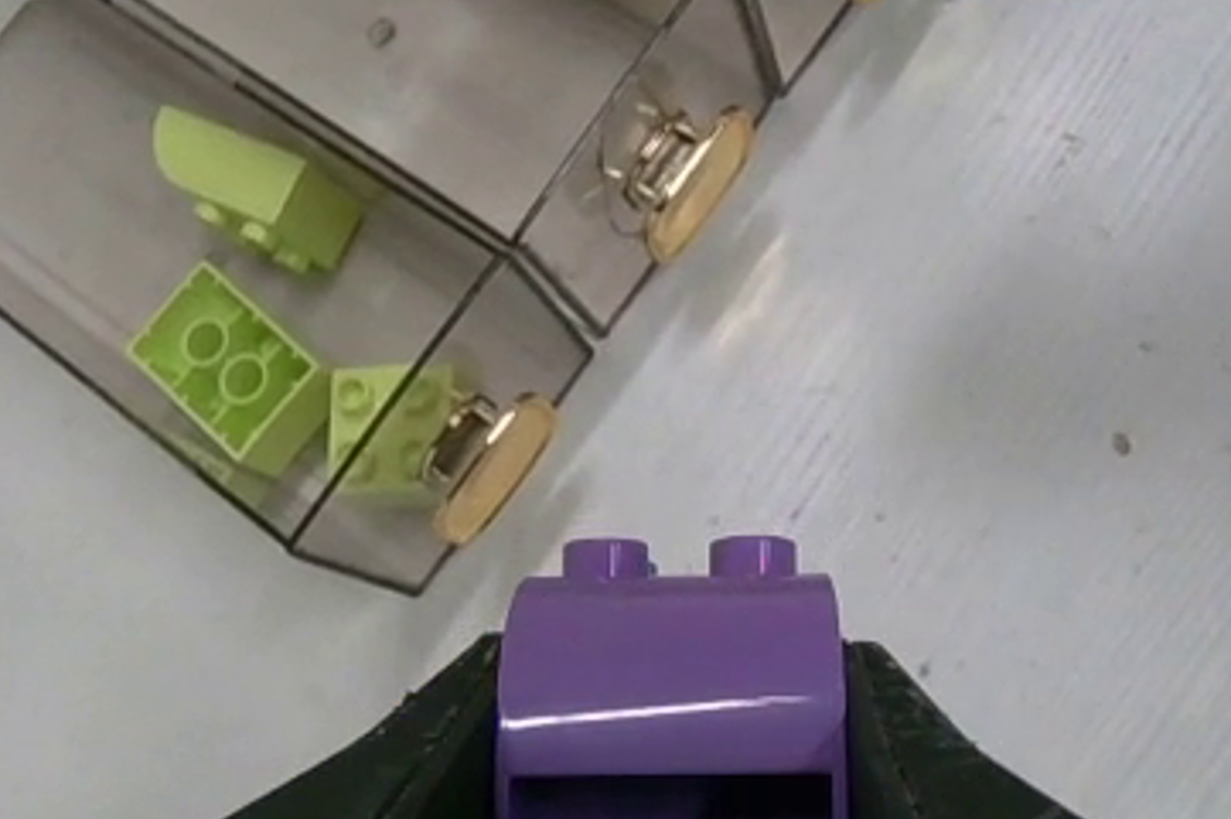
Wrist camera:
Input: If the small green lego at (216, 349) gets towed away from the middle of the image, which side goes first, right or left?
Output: Left.
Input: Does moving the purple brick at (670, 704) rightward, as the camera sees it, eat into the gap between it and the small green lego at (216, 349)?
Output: No.
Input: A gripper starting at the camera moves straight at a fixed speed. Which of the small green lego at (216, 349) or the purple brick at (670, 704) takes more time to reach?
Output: The small green lego.
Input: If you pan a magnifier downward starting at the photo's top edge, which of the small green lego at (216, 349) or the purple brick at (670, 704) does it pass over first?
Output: The small green lego.
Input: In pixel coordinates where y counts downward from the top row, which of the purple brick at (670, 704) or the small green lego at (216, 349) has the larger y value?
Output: The purple brick.
